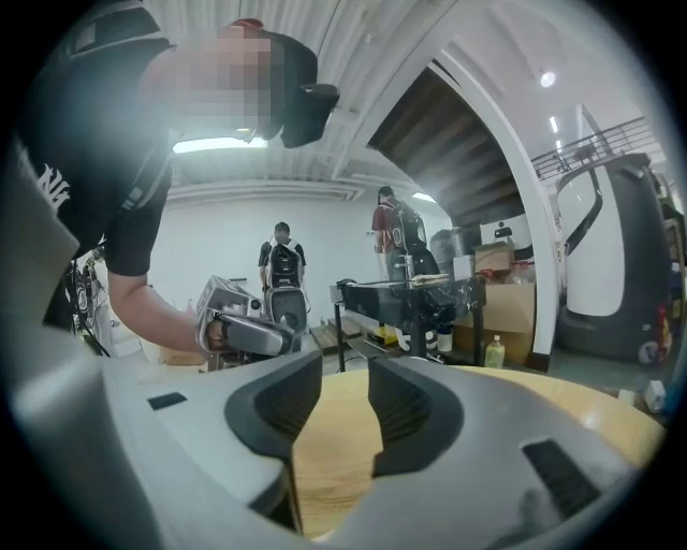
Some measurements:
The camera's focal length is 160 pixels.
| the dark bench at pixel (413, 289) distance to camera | 19 in |
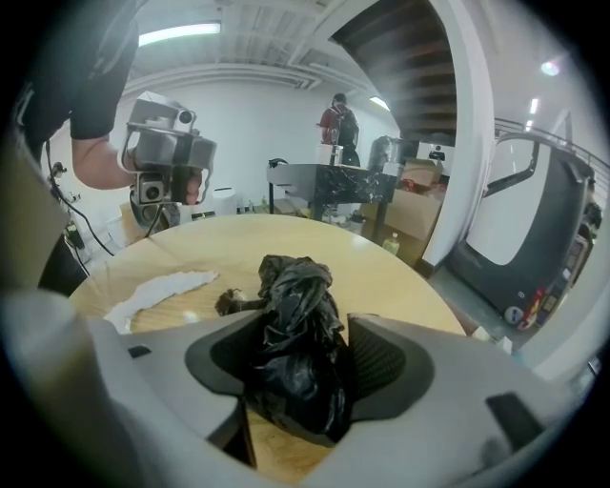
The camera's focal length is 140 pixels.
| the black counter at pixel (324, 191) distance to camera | 21 in |
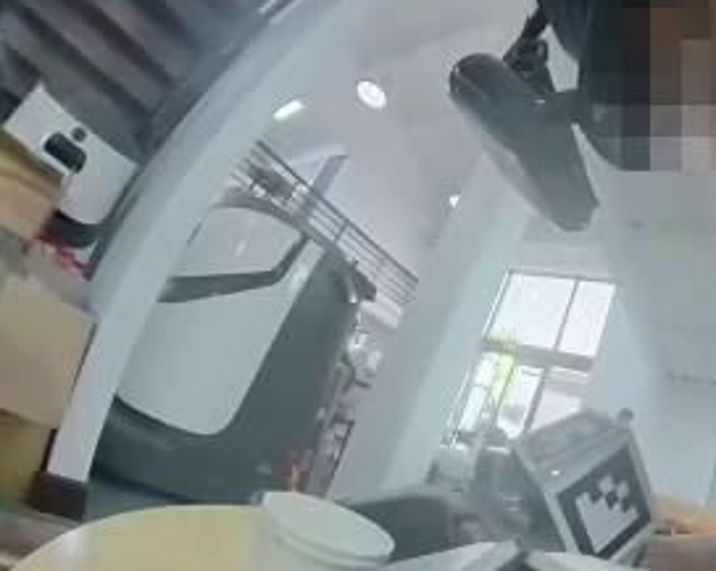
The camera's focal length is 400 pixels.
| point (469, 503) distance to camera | 8 in |
